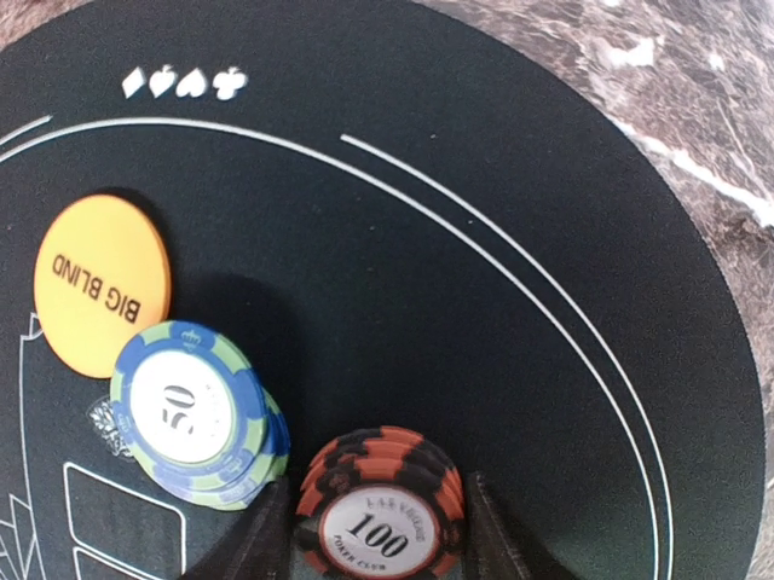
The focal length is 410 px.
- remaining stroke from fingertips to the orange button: 23 millimeters
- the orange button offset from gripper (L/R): 73 millimeters left
